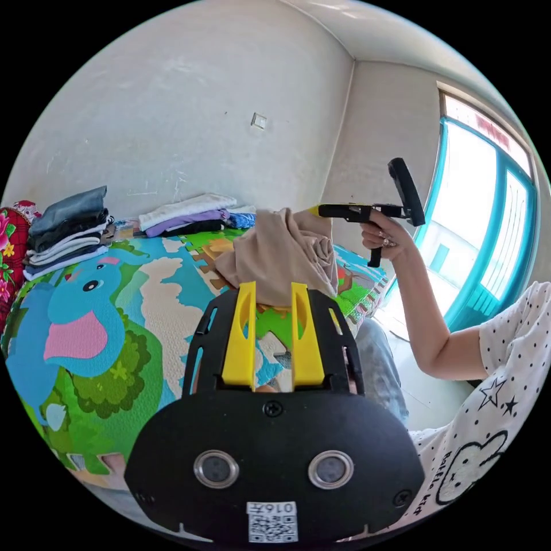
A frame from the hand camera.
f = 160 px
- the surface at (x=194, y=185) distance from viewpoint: 954 mm
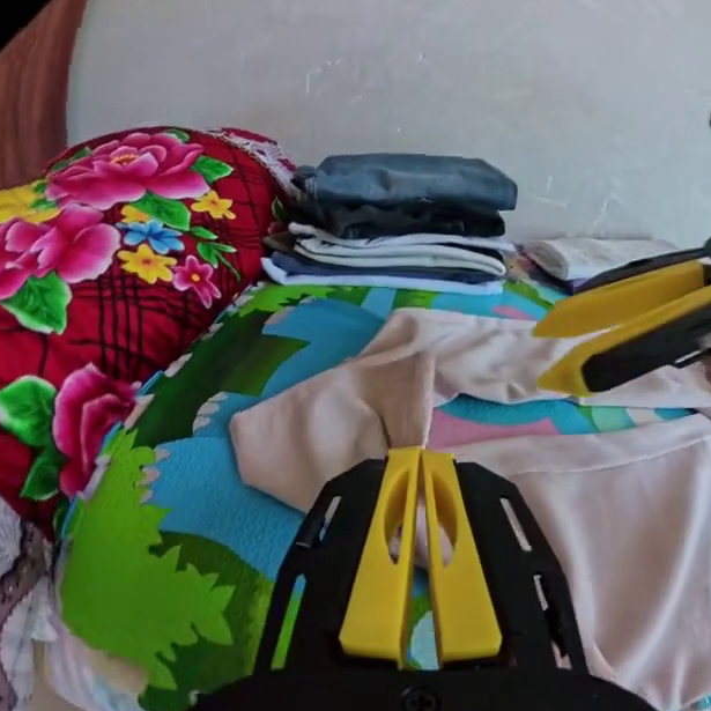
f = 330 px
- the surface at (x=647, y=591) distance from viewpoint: 152 mm
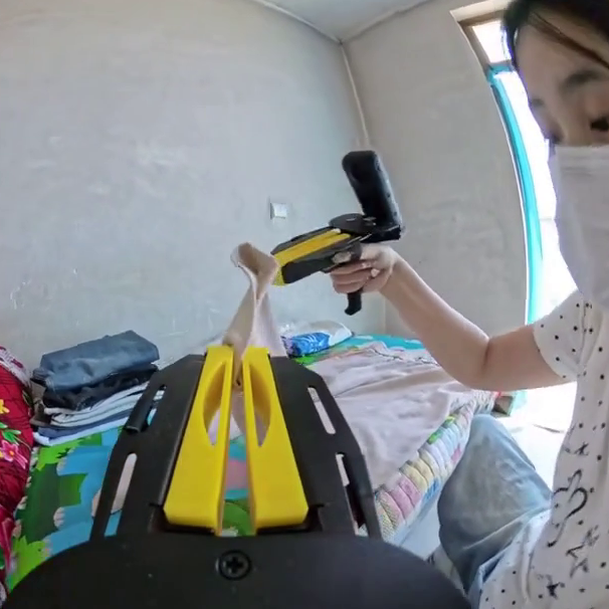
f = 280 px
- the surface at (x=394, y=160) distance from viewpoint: 2467 mm
